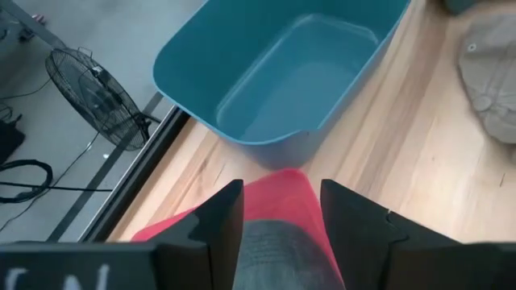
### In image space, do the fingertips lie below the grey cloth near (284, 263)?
No.

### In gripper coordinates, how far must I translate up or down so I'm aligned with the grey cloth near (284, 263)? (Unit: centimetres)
Down 10.8 centimetres.

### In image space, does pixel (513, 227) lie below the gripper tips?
Yes.

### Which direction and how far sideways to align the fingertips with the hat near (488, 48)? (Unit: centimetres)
Right 23.4 centimetres.

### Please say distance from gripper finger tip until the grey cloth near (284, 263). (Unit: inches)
Approximately 5.1 inches.

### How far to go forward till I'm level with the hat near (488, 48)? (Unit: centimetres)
Approximately 20.1 centimetres.

